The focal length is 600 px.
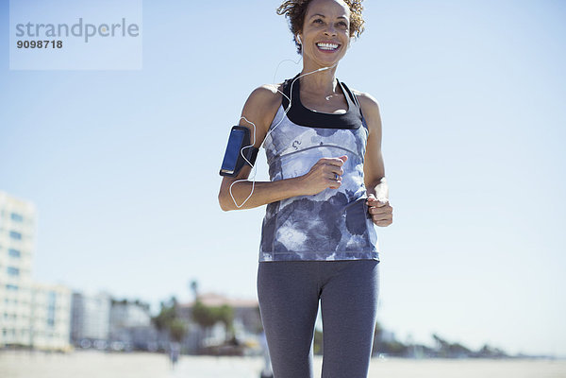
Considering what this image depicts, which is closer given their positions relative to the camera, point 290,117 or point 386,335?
point 290,117

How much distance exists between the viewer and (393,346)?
59.5 metres

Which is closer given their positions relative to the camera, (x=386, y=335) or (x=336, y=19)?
(x=336, y=19)

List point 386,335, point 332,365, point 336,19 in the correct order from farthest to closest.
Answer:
1. point 386,335
2. point 336,19
3. point 332,365

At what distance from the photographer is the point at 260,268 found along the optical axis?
78.2 inches

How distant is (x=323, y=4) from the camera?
2189 millimetres

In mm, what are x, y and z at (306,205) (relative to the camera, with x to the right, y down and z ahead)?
(75, 53, 1958)

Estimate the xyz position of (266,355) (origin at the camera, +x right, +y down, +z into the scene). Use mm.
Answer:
(-311, 3137, 11391)

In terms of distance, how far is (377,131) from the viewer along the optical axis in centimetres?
233

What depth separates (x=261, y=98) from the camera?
214 centimetres

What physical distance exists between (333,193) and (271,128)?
13.2 inches

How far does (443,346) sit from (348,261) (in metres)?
36.6

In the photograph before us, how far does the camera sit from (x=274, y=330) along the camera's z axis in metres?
1.92

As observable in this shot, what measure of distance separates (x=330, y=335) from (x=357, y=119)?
0.75m

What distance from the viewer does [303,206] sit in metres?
1.96

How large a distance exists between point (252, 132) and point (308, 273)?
1.77 ft

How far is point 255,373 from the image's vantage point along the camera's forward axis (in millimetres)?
24422

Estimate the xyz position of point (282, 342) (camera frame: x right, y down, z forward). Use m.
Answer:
(0.00, 0.48, 1.91)

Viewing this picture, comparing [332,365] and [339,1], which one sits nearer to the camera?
[332,365]

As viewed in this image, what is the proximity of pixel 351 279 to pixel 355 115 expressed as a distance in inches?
23.8

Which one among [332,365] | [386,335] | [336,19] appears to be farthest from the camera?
[386,335]

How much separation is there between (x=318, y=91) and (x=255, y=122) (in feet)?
0.96

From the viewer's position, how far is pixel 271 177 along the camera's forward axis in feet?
7.09
